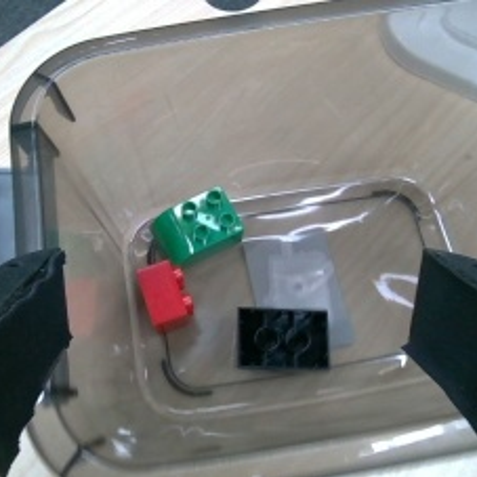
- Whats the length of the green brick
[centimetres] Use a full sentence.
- Taking its longest dimension, the green brick measures about 4.8 centimetres.
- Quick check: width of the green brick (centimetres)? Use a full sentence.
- Side to side, the width of the green brick is about 3.3 centimetres.
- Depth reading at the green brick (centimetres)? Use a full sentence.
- Looking through the camera, the green brick is about 26.1 centimetres away.
